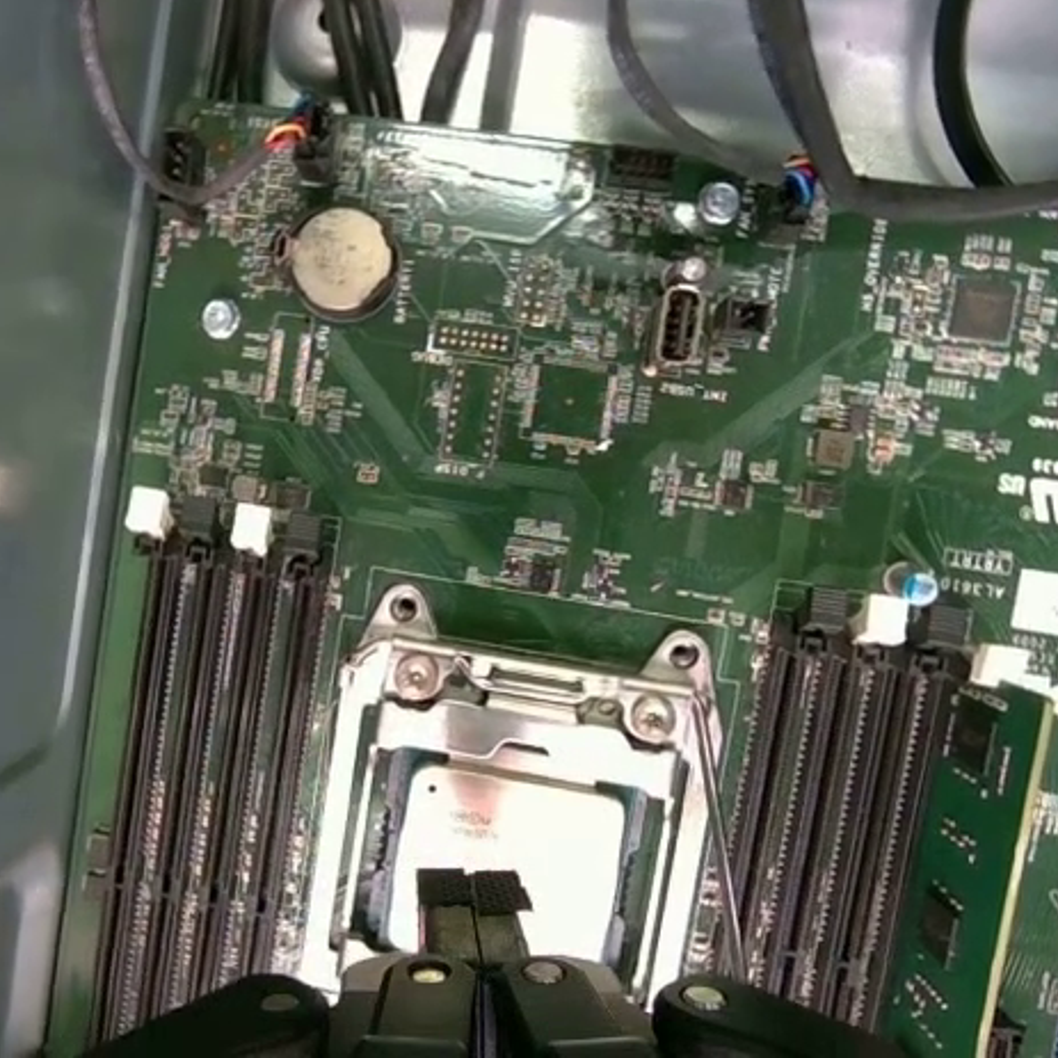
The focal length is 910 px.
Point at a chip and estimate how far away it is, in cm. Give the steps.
Position in the image: (983, 309)
Endpoints: (978, 341), (988, 280)
Apparent size = sqrt((988 - 978)^2 + (341 - 280)^2) = 62 px
Physical size: about 1.2 cm
Distance from the camera = focal length * physical size / apparent size = 910 * 1.2 / 62 = 17.6 cm
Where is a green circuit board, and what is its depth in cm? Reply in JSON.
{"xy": [581, 497], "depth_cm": 17.9}
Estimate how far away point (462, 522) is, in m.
0.182
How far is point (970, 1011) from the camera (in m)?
0.147
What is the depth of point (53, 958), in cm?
19.5
